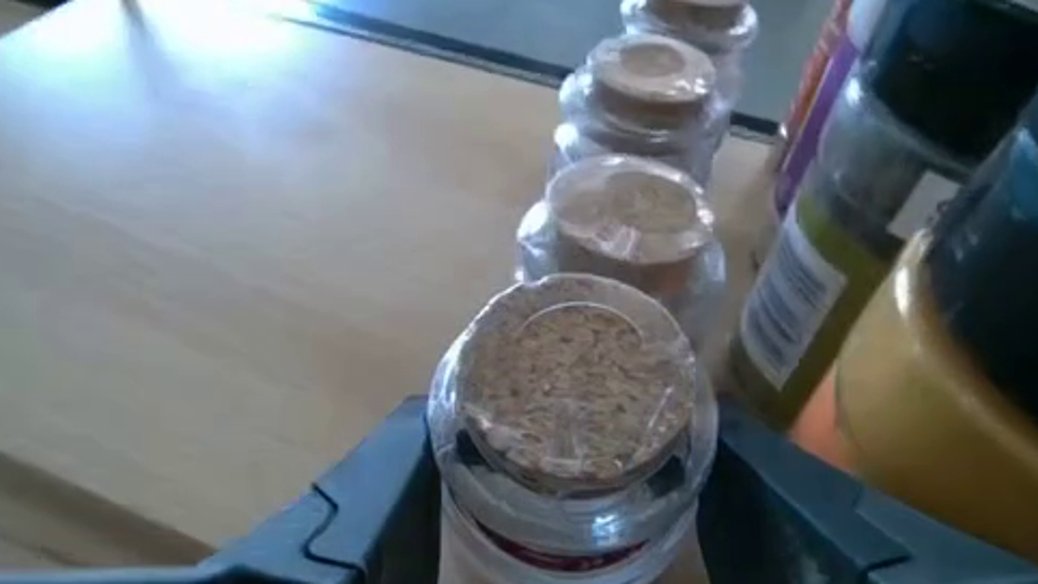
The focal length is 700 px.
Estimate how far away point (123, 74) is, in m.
0.254
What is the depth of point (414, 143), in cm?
23.4
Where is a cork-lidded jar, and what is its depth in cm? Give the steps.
Position in the image: (621, 223)
Edge pixels: (541, 200), (724, 276)
Apparent size = √((724 - 541)² + (276 - 200)²) = 198 px
True size ≈ 3.5 cm
Depth = focal length · true size / apparent size = 700 · 3.5 / 198 = 12.4 cm
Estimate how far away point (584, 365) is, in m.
0.089
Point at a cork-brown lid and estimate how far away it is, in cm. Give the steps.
Position in the image: (653, 76)
Edge pixels: (593, 80), (713, 80)
Apparent size = 713 - 593 = 120 px
True size ≈ 2.7 cm
Depth = focal length · true size / apparent size = 700 · 2.7 / 120 = 15.8 cm
